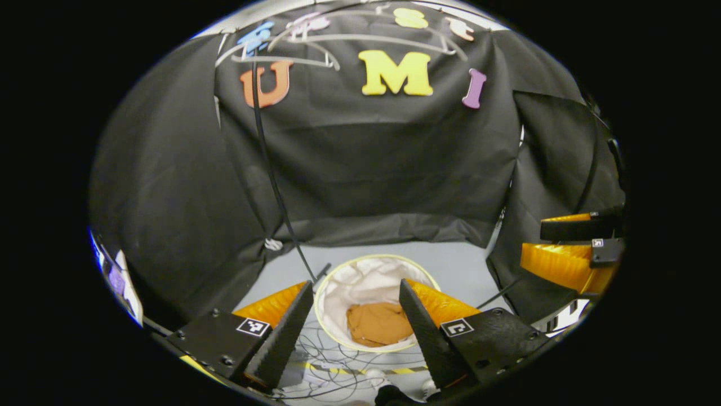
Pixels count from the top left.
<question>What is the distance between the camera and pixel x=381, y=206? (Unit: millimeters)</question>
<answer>957 mm</answer>
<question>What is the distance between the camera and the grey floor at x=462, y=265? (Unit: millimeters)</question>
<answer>855 mm</answer>
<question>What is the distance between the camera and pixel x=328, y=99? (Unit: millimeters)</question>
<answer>612 mm</answer>
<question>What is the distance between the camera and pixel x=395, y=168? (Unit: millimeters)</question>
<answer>817 mm</answer>
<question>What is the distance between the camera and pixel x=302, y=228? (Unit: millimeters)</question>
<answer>1054 mm</answer>
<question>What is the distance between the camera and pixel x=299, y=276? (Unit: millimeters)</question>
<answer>917 mm</answer>
